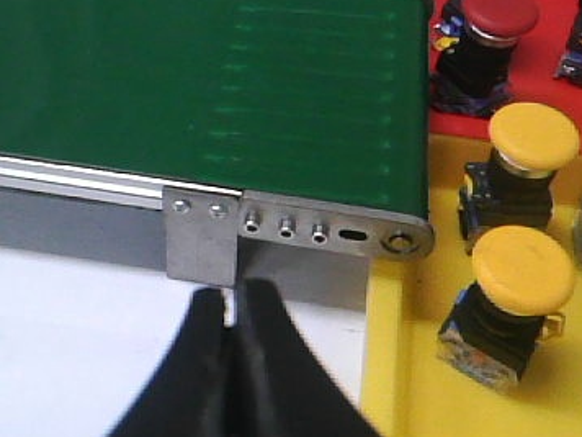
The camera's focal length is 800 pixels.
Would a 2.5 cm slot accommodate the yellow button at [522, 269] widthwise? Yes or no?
No
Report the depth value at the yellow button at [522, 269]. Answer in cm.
About 30.5 cm from the camera.
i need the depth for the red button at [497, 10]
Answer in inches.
Maybe 15.9 in.
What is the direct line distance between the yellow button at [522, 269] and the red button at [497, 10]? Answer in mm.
Looks like 152 mm.
